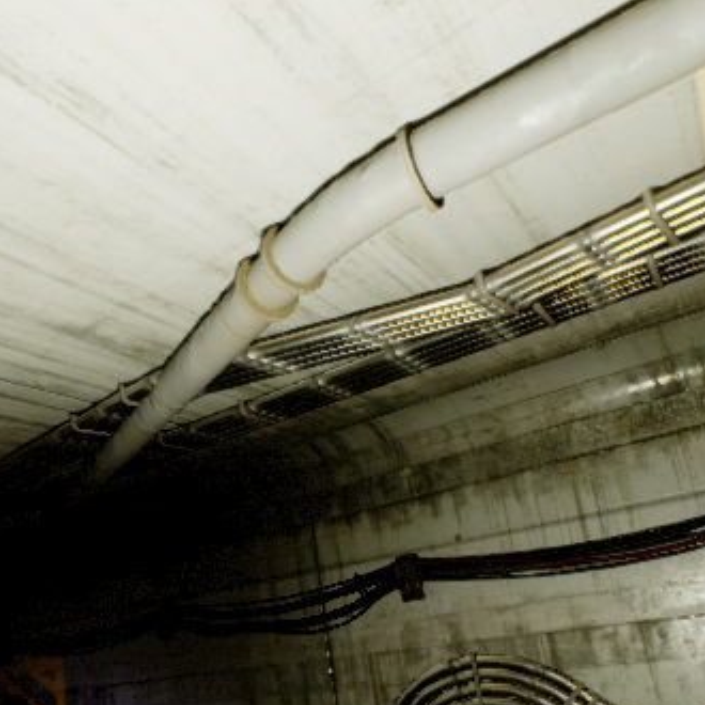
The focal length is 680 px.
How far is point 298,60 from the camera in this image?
2373 millimetres

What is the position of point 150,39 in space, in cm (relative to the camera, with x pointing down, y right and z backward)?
(-90, -61, -219)

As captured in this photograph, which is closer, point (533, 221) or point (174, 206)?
point (174, 206)

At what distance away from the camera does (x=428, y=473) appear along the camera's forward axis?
19.7 feet

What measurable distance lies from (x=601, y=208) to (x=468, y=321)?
36.3 inches

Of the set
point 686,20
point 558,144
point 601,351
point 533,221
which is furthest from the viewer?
point 601,351

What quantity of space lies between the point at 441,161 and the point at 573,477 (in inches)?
140

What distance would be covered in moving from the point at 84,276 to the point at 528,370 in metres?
3.46

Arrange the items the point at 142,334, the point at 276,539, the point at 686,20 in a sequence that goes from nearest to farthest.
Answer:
1. the point at 686,20
2. the point at 142,334
3. the point at 276,539

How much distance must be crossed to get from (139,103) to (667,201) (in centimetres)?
229

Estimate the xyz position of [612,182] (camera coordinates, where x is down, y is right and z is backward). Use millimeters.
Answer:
(-714, 1137, -3331)

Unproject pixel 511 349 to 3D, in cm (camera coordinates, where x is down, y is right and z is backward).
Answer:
(2, 110, -501)

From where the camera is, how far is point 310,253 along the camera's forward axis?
9.55ft

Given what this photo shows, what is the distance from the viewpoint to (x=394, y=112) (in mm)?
2664

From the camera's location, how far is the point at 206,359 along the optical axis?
3678 millimetres

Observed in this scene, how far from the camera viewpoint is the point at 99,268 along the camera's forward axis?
3192 millimetres

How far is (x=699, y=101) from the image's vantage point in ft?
9.64

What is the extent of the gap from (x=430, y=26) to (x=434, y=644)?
4717mm

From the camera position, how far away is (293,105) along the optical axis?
2.54 metres

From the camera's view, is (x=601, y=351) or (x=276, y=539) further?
(x=276, y=539)

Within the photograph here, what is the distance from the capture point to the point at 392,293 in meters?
3.93

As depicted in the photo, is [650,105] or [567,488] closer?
[650,105]

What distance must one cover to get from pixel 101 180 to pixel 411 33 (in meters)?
1.22
